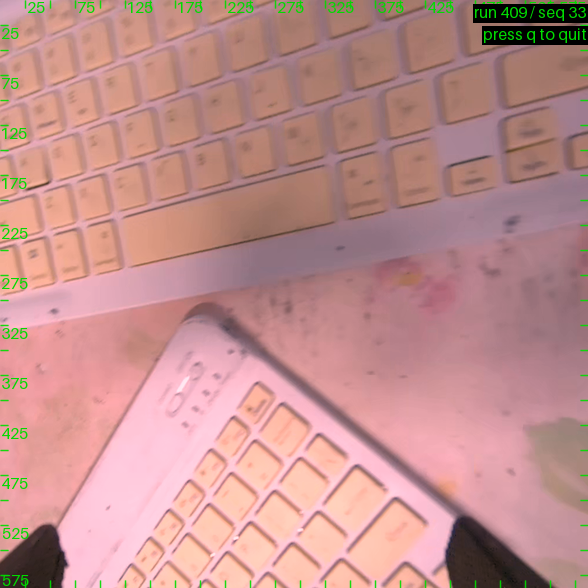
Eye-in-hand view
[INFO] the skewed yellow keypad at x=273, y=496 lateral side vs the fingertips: Right.
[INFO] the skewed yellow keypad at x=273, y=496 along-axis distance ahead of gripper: 5.1cm.
